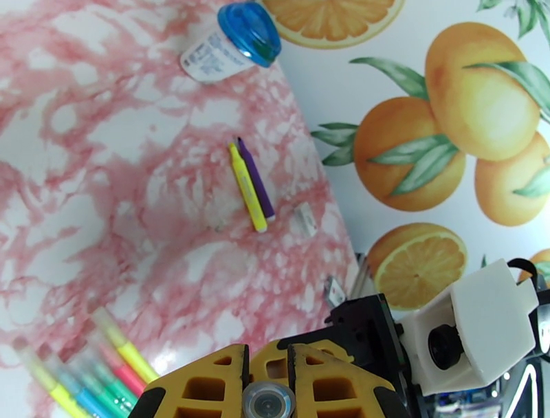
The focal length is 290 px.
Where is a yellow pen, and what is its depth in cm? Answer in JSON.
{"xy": [239, 166], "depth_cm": 37.1}
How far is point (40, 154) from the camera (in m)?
0.18
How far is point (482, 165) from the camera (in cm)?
49.8
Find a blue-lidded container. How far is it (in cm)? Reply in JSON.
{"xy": [245, 40], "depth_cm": 27.6}
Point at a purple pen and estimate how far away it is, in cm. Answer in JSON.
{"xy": [268, 211], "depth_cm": 39.8}
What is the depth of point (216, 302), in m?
0.31
